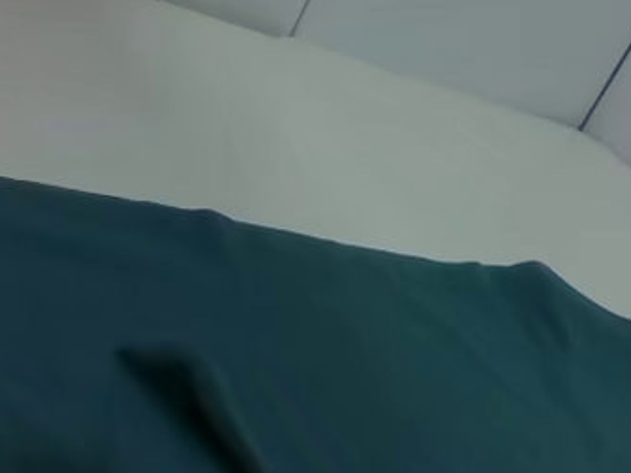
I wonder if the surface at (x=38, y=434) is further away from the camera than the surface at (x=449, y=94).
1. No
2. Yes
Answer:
1. No
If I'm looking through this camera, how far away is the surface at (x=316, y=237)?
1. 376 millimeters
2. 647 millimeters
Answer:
2. 647 millimeters
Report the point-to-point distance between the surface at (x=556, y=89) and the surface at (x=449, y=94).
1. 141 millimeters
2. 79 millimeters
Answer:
1. 141 millimeters
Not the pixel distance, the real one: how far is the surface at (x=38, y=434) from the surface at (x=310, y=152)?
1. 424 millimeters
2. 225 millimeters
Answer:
1. 424 millimeters
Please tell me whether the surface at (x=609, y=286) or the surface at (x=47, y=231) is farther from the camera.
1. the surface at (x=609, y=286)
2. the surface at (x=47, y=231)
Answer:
1. the surface at (x=609, y=286)
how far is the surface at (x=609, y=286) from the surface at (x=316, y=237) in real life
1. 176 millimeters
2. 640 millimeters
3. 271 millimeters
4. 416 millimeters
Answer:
3. 271 millimeters
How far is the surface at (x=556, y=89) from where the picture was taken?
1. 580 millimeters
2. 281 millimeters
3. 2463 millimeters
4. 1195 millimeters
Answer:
4. 1195 millimeters
